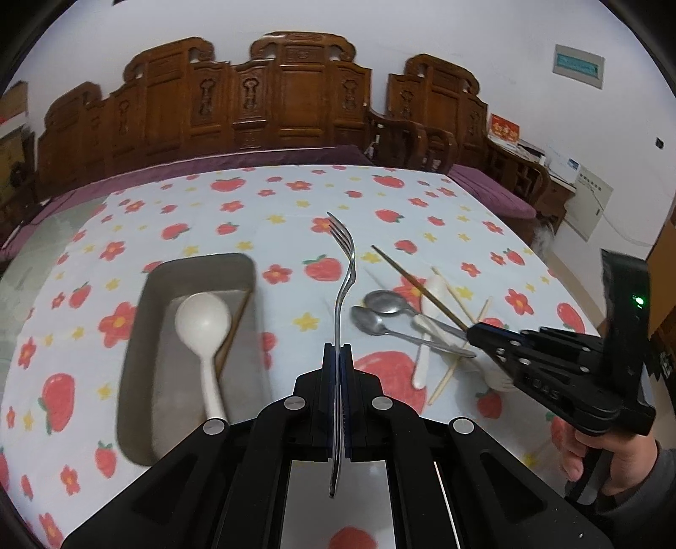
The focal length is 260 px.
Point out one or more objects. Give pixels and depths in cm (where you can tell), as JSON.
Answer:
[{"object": "grey rectangular metal tray", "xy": [156, 279], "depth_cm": 23.0}, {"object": "slim stainless-steel fork", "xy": [337, 316]}, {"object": "white plastic ladle-shaped spoon", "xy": [203, 324], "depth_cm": 22.4}, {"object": "tabletop", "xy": [422, 202], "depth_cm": 53.2}]

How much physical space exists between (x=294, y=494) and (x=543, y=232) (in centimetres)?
191.4

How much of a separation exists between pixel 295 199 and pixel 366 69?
42.78 inches

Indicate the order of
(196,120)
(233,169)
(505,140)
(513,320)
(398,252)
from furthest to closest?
1. (505,140)
2. (196,120)
3. (233,169)
4. (398,252)
5. (513,320)

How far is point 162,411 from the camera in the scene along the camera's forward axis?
176 millimetres

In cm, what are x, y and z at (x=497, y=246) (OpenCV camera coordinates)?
(32.1, -8.2, 44.7)

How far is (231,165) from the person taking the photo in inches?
35.37

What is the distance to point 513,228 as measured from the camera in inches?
39.45

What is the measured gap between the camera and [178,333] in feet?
0.705

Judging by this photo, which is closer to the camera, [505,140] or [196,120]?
[196,120]

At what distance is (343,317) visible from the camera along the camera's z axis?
0.929 ft

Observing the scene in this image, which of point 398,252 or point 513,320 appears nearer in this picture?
point 513,320

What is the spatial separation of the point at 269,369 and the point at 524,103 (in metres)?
2.172

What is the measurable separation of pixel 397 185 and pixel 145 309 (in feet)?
1.893

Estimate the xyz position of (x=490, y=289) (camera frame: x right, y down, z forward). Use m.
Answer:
(0.234, 0.003, 0.348)

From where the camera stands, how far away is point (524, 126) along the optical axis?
48.46 inches

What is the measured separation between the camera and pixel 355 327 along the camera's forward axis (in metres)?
0.274

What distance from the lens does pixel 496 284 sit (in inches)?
14.12
